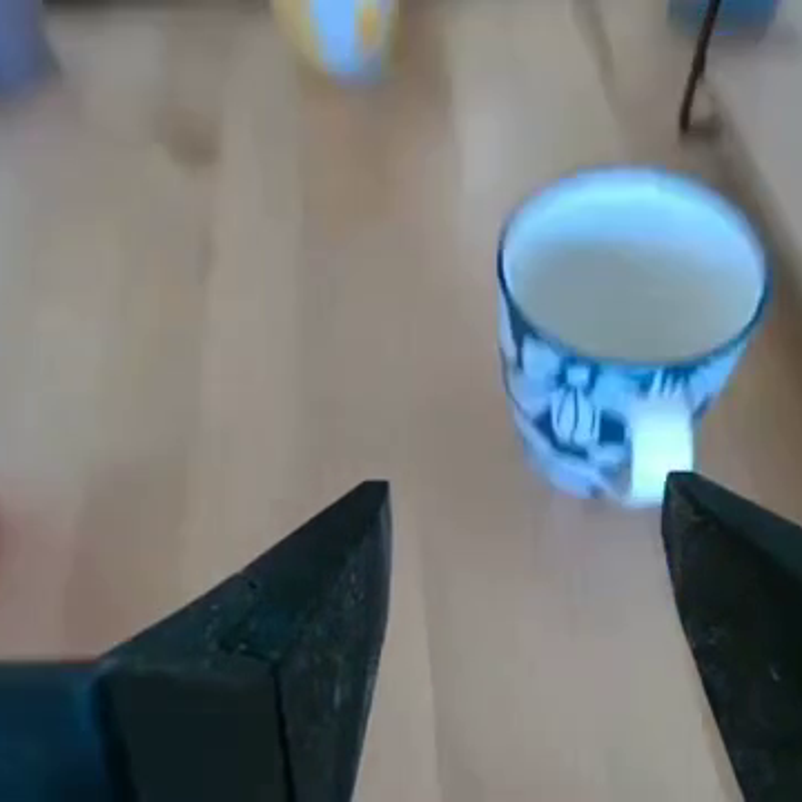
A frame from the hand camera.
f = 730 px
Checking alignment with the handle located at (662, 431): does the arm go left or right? right
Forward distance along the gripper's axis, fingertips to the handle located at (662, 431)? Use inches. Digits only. 4.5
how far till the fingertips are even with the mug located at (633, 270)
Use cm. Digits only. 16.1
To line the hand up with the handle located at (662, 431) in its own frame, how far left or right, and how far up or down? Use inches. right by 2.2; down by 1.3
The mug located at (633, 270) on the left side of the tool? no
